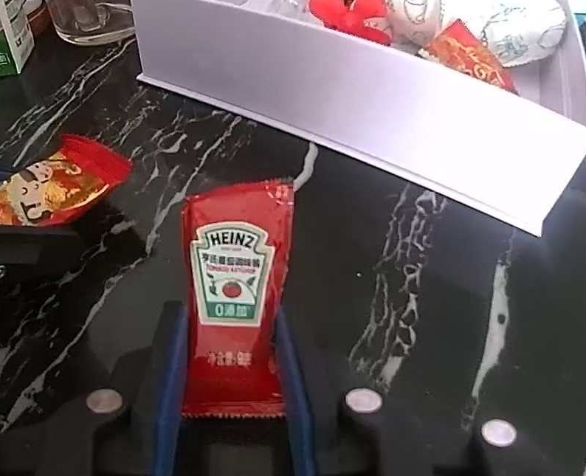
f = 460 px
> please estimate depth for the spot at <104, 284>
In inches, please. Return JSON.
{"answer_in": 6.2}
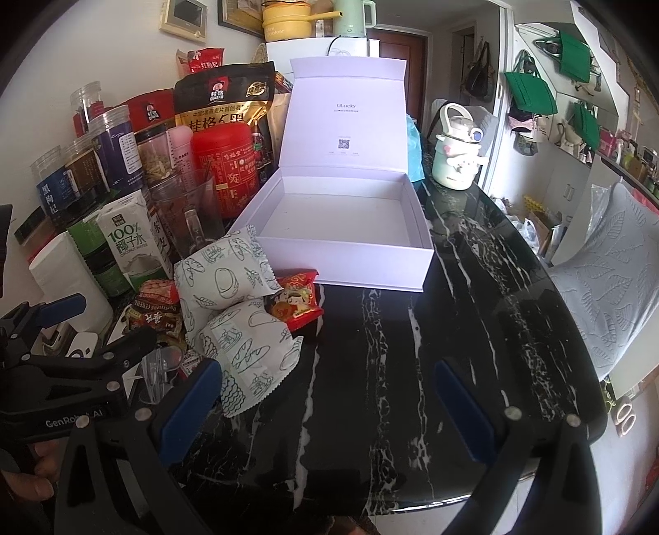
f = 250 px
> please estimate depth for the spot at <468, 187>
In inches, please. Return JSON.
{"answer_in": 18.7}
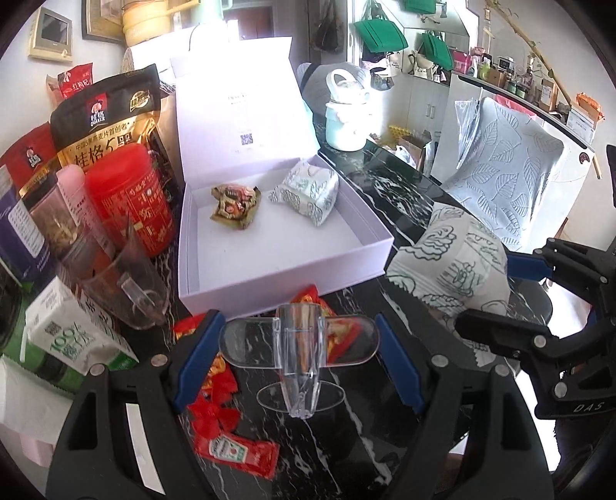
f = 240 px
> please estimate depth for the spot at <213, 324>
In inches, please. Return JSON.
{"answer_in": 3.9}
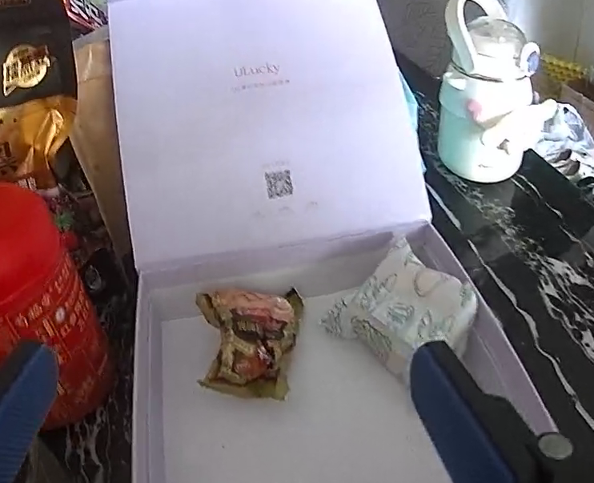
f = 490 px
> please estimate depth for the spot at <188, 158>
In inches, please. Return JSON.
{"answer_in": 13.7}
